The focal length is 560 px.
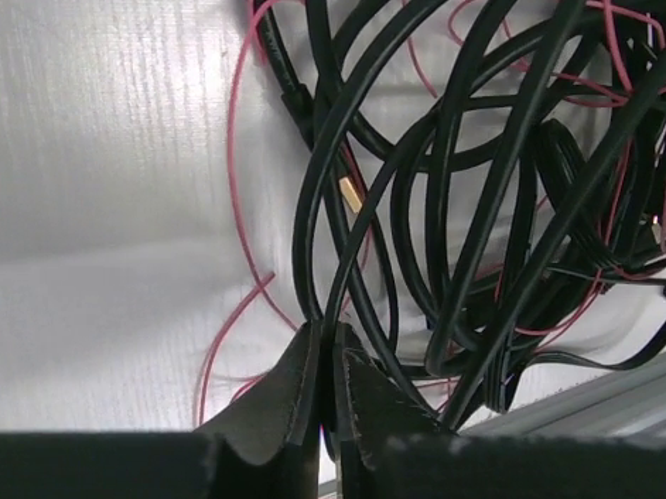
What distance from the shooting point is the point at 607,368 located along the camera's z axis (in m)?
0.261

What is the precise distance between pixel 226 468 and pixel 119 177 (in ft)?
0.402

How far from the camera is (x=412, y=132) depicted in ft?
0.540

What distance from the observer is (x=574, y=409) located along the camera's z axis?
0.900 feet

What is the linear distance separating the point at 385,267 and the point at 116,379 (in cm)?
9.3

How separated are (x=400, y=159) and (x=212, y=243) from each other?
0.061 meters

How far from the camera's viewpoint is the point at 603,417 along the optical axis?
288mm

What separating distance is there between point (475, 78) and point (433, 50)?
2.8 centimetres

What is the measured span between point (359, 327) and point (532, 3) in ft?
0.411

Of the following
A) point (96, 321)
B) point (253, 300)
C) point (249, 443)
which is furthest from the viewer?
point (253, 300)

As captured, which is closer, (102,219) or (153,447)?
(153,447)

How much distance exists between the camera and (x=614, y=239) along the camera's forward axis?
22.1 centimetres

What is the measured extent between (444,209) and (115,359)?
0.106 metres

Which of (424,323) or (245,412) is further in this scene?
(424,323)

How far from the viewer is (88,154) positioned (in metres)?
0.140

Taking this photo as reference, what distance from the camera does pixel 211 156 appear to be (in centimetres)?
15.4

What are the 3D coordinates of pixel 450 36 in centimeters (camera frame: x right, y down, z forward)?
(3.7, -6.9, 18.0)

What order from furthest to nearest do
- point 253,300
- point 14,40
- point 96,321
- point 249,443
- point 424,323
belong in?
point 424,323 → point 253,300 → point 96,321 → point 14,40 → point 249,443

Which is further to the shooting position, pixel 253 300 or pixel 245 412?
pixel 253 300

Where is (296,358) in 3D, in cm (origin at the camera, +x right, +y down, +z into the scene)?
(-0.8, 2.3, 11.2)

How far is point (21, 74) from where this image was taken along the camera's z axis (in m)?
0.128

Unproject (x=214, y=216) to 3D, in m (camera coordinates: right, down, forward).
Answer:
(-0.035, -0.009, 0.160)

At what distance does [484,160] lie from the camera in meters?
0.190
